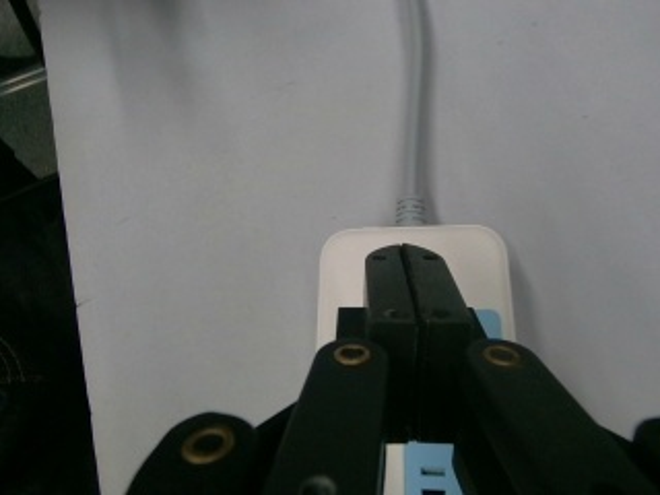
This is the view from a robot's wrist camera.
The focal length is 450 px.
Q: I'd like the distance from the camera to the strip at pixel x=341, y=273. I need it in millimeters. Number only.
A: 170
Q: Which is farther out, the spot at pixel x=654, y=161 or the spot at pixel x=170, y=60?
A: spot at pixel x=170, y=60
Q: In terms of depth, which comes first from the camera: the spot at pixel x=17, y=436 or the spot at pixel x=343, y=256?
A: spot at pixel x=343, y=256
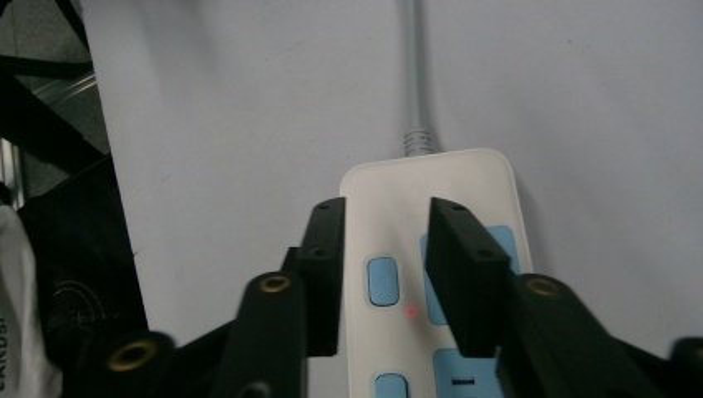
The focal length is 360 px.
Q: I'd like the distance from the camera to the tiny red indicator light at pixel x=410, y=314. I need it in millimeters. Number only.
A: 132
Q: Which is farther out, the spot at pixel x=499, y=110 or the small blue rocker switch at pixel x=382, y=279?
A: spot at pixel x=499, y=110
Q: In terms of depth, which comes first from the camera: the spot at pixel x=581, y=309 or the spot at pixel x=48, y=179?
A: spot at pixel x=581, y=309
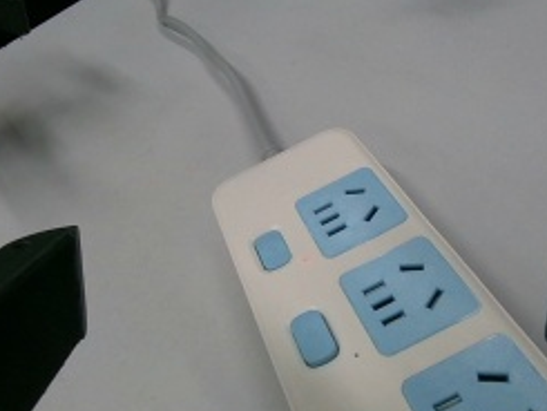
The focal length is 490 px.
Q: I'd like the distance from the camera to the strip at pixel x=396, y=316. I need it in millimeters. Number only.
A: 152
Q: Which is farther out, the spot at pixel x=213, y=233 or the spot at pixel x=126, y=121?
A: spot at pixel x=126, y=121
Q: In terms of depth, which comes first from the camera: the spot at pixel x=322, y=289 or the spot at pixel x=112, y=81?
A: spot at pixel x=322, y=289
